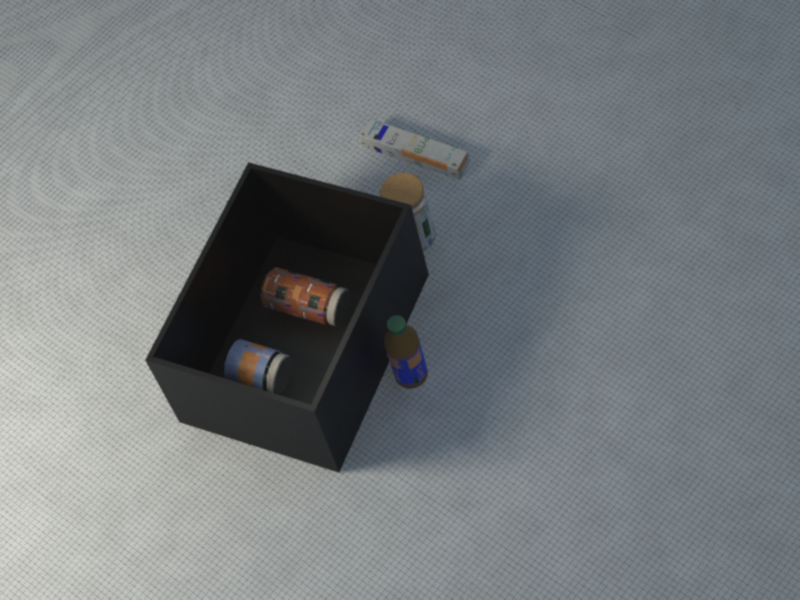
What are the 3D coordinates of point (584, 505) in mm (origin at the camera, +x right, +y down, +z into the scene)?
(294, 327, 2916)

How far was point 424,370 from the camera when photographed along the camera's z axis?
3053mm

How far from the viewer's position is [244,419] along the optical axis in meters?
2.97

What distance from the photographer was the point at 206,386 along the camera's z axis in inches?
114.61

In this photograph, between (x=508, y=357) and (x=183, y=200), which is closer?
(x=508, y=357)

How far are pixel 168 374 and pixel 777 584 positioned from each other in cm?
100.9

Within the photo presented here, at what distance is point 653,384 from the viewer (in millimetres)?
3008

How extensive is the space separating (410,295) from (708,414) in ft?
1.77

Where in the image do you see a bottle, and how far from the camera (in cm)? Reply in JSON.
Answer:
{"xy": [405, 353], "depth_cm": 297.0}

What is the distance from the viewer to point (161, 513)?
3.02m

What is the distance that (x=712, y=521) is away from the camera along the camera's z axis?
112.99 inches

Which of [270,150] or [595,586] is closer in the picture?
[595,586]

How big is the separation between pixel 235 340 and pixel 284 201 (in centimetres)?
25.6

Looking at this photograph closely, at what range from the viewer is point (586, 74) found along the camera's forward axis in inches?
131.99

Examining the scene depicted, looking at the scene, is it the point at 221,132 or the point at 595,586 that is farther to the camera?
the point at 221,132

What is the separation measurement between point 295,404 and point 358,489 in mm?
233

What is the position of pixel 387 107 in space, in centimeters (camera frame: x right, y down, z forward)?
(-2.3, -35.6, 338.2)

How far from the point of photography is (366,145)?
333.1cm
